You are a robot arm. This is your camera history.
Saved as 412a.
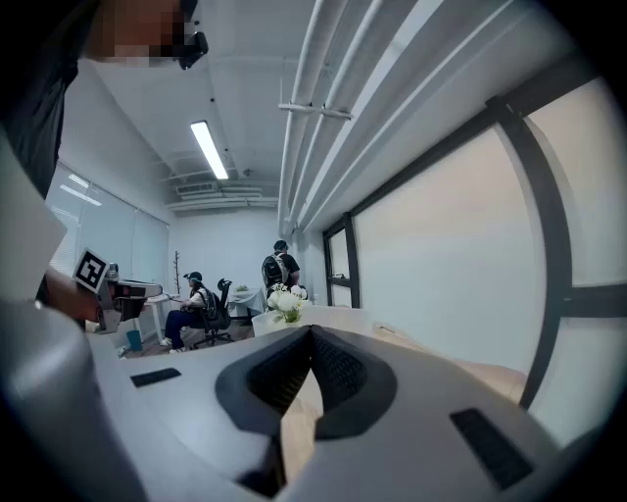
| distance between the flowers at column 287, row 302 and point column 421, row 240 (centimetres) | 95.5 |
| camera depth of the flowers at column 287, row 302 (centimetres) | 45.7 |
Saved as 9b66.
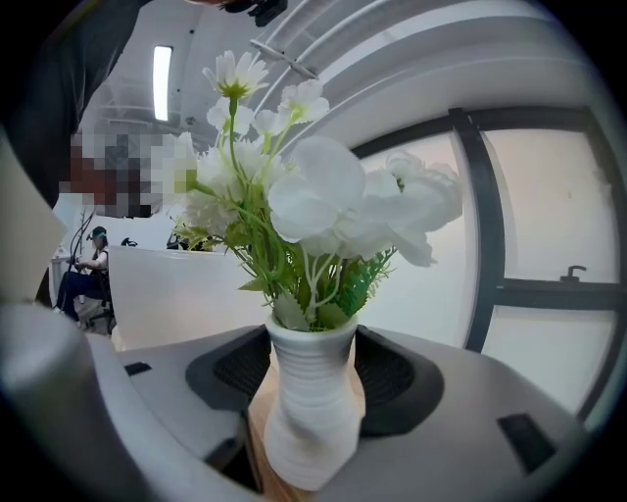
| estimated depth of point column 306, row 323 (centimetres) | 8.3 |
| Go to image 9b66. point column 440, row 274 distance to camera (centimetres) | 56.5 |
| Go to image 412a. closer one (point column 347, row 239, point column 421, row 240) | point column 421, row 240 |
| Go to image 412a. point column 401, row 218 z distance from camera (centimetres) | 104.2 |
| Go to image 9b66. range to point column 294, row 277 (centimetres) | 8.3 |
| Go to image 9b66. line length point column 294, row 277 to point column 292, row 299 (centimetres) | 1.3 |
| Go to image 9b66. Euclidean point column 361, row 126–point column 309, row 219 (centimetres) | 102.2 |
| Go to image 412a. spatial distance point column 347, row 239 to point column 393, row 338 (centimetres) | 127.4 |
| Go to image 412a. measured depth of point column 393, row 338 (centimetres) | 65.4 |
